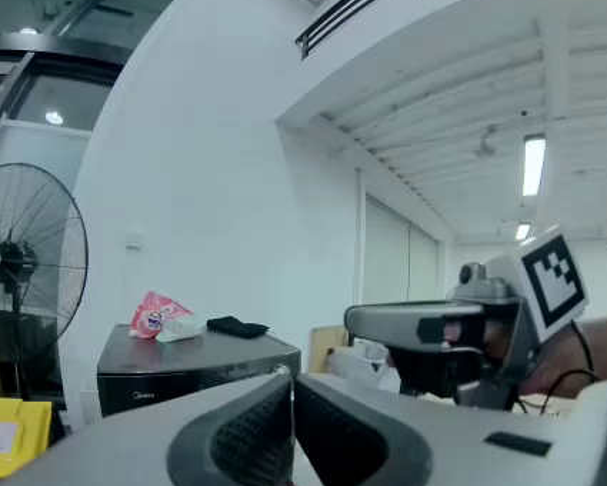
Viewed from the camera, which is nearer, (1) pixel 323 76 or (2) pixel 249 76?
(1) pixel 323 76

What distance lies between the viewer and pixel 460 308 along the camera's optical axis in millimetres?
130

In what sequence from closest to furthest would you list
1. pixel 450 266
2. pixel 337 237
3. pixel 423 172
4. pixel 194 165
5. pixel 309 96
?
pixel 194 165 → pixel 309 96 → pixel 337 237 → pixel 423 172 → pixel 450 266

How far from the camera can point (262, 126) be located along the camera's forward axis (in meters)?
1.638

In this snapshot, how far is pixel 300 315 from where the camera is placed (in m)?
1.686

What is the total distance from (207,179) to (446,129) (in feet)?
7.541

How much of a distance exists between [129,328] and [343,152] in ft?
7.558

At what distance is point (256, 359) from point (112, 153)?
131.9 cm

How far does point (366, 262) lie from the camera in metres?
2.644

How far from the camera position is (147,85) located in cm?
105.2

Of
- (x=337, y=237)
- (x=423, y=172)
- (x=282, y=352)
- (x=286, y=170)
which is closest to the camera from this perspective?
(x=282, y=352)

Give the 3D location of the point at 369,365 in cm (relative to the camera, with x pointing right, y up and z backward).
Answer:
(51.7, -92.7, -146.8)

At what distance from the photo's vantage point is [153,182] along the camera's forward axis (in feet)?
3.524

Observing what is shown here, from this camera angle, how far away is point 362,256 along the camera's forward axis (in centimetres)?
230.2

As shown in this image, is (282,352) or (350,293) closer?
(282,352)

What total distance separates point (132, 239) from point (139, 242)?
42 mm

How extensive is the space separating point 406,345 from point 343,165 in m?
2.412

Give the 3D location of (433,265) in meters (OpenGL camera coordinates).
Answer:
(2.976, -0.460, -4.539)

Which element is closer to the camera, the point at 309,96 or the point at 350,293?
the point at 309,96

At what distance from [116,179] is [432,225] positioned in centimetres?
487.5

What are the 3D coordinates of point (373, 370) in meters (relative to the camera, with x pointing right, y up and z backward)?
(0.542, -0.953, -1.426)

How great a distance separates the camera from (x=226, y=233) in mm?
1351

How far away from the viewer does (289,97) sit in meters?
1.603
